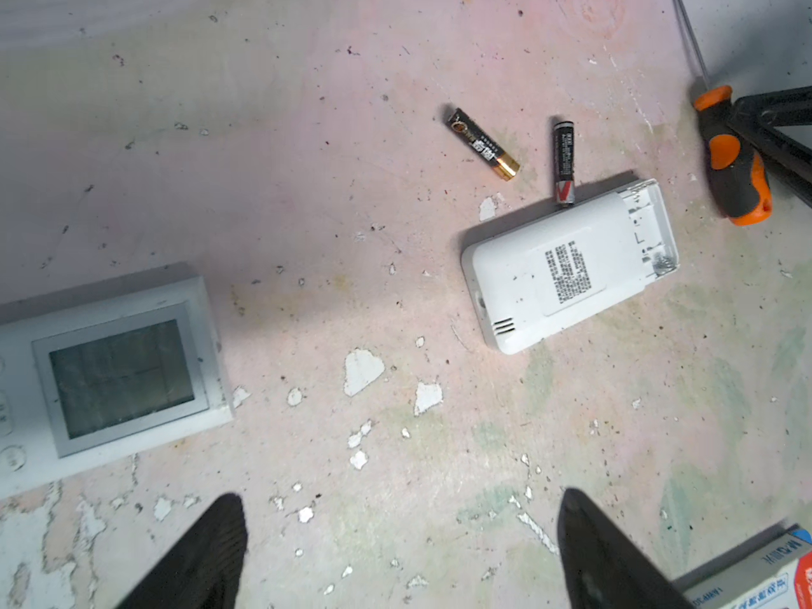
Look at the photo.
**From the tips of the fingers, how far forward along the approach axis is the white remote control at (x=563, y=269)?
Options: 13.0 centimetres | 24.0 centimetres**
13.0 centimetres

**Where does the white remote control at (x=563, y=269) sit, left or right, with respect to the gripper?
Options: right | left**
right

